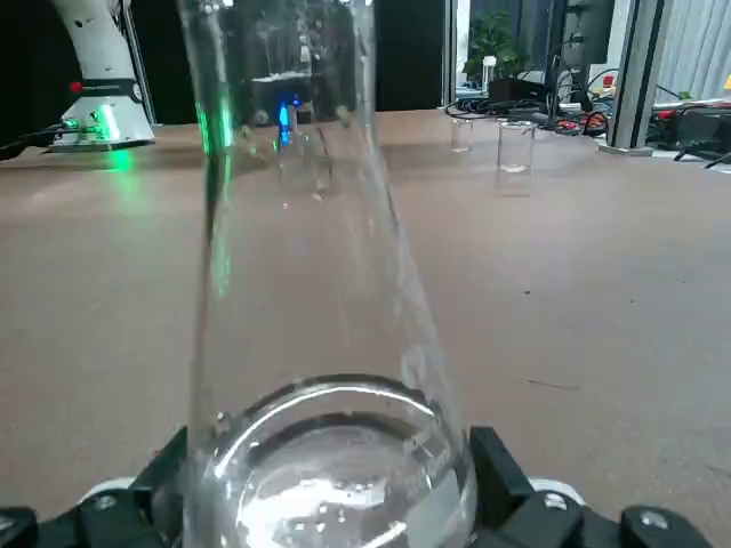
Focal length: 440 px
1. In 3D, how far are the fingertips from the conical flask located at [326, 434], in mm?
17 millimetres.
